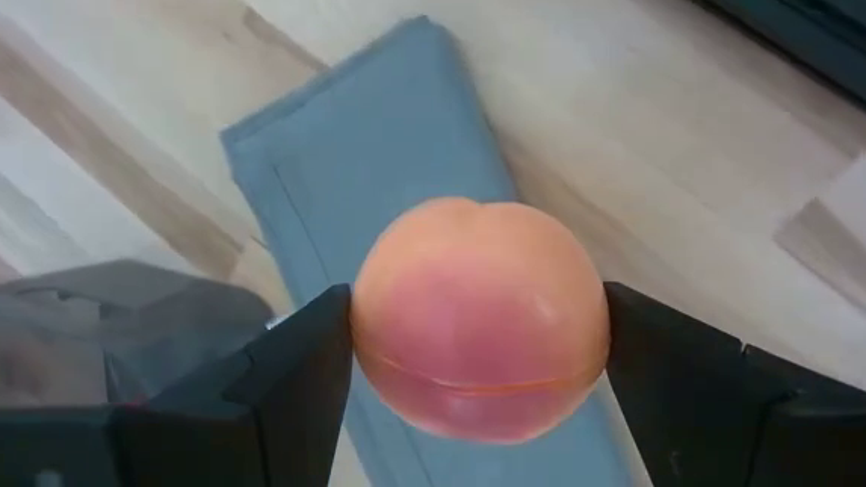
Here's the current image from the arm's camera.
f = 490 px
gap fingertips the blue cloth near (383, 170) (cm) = 10.3
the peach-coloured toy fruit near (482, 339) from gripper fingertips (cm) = 2.7
